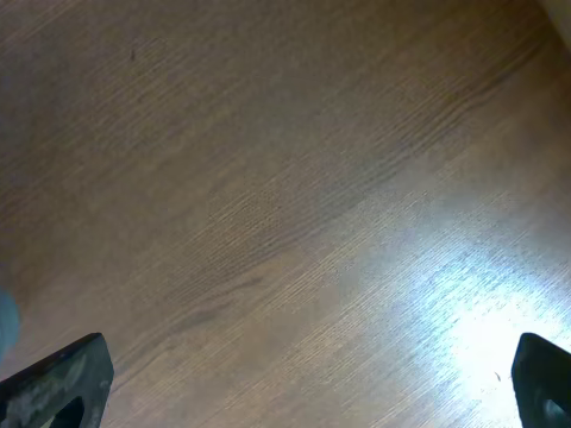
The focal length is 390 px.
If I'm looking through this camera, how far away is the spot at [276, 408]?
35.9 cm
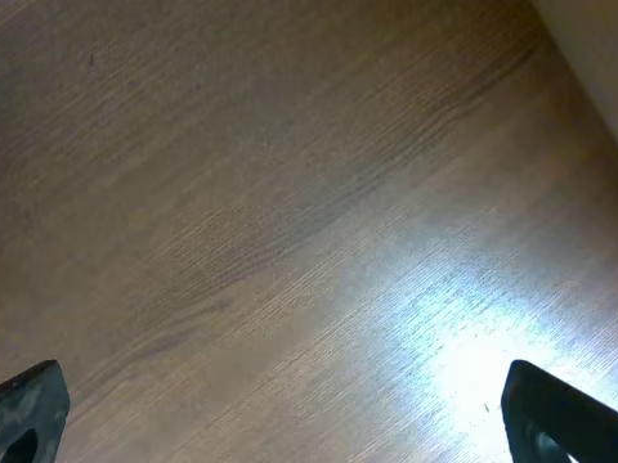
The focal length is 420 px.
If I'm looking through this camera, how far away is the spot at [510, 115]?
38.4 cm
